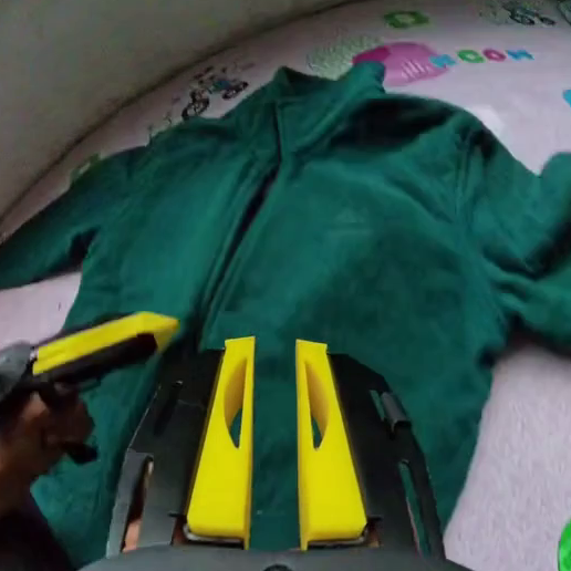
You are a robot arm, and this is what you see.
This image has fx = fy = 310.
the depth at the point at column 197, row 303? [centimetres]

Close to 31.7cm.

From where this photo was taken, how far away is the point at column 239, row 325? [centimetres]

Looks like 29.5cm.

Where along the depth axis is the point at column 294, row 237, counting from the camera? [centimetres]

It's roughly 31.9cm from the lens.

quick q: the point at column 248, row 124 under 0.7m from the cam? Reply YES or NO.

YES

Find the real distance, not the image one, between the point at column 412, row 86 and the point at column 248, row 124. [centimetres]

Estimated: 23.6cm.

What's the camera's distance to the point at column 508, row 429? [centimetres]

Around 21.1cm.

